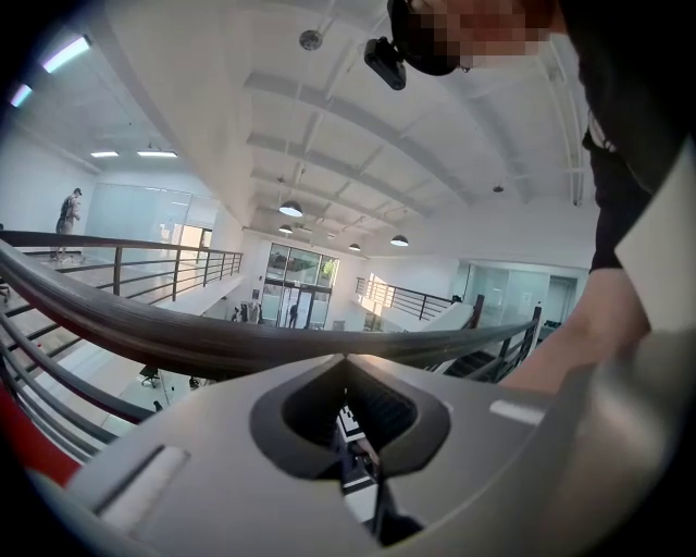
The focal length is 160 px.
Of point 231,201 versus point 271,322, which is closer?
point 231,201

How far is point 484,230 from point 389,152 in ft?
9.38

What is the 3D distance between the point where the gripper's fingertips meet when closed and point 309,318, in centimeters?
791.6

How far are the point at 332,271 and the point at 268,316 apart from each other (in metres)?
3.62

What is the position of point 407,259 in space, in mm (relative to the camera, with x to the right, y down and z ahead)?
(2159, -720, 5702)

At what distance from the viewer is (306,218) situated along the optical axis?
6.51 metres

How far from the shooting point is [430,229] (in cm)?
464.5

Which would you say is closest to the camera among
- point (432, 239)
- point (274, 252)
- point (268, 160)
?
point (268, 160)

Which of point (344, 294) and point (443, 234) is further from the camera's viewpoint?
point (344, 294)

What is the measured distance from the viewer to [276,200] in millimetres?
5586

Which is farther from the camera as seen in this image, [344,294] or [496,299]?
[344,294]

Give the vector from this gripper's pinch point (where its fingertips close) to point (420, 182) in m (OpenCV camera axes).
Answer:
(1.764, -2.414, 3.364)

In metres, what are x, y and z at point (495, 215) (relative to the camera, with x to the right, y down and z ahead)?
(3.515, -1.510, 3.001)

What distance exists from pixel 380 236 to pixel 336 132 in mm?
4474

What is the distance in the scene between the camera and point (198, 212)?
3444 mm

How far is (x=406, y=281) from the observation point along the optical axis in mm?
5639

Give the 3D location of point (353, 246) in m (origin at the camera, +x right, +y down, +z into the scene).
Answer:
(0.279, -1.349, 6.626)

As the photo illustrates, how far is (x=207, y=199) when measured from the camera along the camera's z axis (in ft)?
11.29

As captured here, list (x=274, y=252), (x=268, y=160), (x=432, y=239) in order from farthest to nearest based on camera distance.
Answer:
(x=274, y=252), (x=432, y=239), (x=268, y=160)

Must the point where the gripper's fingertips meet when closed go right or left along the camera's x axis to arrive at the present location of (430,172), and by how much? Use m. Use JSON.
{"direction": "right", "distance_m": 1.637}

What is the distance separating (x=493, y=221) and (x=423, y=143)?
2486 mm

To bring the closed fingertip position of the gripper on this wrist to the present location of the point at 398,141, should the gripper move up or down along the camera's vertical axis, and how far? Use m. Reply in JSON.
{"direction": "up", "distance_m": 2.480}

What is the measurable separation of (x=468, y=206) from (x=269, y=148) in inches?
194.34

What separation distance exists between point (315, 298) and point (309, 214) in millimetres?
3712

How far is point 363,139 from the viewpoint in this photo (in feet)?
8.49

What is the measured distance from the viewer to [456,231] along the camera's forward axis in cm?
391.3

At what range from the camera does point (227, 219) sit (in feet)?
13.53
